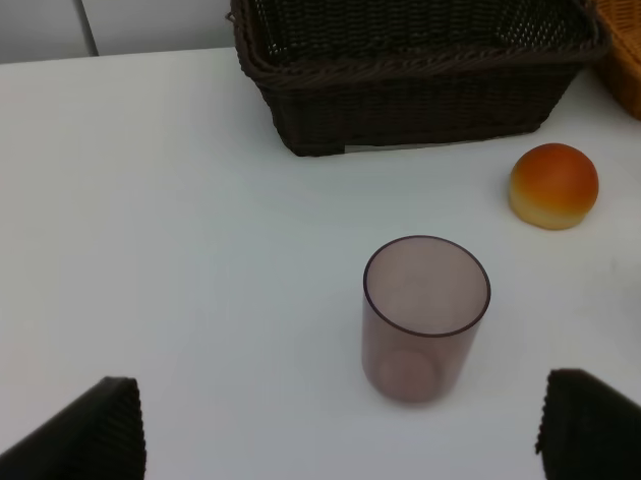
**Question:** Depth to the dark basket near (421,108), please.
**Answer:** 50.0 centimetres

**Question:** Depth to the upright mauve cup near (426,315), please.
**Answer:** 39.5 centimetres

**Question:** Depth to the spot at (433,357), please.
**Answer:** 33.5 centimetres

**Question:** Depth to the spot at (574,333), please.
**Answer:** 42.6 centimetres

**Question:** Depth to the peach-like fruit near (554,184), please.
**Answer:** 45.8 centimetres

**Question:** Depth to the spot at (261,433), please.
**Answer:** 38.0 centimetres

